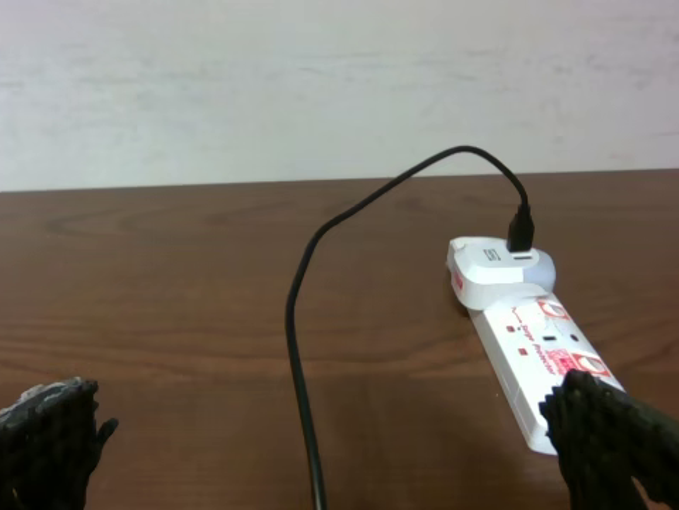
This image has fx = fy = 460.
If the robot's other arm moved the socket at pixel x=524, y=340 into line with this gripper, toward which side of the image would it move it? left
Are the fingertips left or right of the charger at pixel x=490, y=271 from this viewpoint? left
